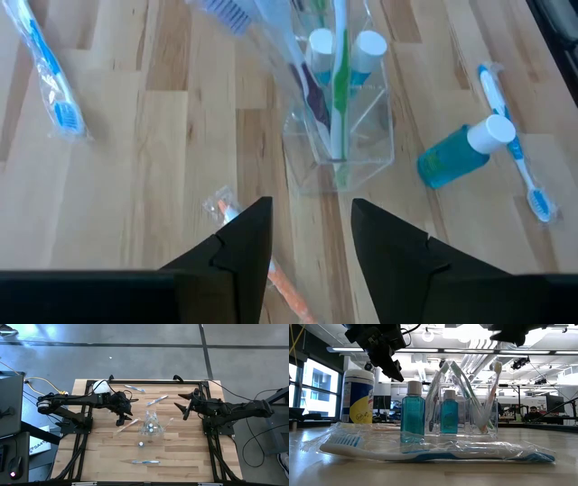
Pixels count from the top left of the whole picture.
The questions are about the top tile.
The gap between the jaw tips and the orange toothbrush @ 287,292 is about 14.5 cm.
